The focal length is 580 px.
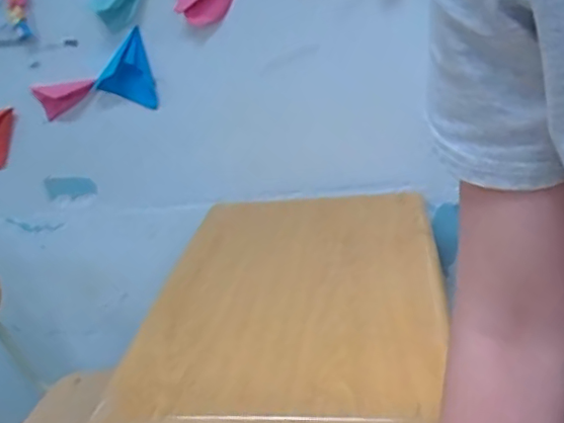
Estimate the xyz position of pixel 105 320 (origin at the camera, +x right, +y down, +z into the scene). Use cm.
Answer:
(-44.3, 27.4, 146.6)

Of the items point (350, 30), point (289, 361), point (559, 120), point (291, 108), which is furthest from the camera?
point (291, 108)

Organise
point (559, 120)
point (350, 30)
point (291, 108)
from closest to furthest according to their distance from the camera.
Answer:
point (559, 120), point (350, 30), point (291, 108)

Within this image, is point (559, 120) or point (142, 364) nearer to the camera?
point (559, 120)

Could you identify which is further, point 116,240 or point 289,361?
point 116,240

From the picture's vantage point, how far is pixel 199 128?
1.319 meters

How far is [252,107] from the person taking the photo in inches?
50.36

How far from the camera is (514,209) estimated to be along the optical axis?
0.278 meters

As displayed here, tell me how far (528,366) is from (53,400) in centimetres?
120.6

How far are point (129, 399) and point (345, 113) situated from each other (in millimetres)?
758

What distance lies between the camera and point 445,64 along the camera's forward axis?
263 millimetres

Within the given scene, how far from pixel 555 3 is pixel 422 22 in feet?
3.043

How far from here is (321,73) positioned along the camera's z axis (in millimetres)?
1162

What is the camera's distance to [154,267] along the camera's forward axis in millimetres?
1501

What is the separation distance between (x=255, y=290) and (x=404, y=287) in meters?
0.219

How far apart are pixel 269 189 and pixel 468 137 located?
3.478ft

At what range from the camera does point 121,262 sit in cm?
144.4

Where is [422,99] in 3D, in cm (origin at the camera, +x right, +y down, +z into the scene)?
(27.8, -22.1, 115.9)

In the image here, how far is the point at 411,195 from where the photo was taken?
3.749 feet

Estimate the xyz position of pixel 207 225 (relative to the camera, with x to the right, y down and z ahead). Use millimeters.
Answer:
(-141, 26, 1102)

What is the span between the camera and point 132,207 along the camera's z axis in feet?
4.610

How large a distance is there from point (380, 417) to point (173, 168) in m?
0.905

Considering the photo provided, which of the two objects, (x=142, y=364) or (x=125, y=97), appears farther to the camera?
(x=125, y=97)
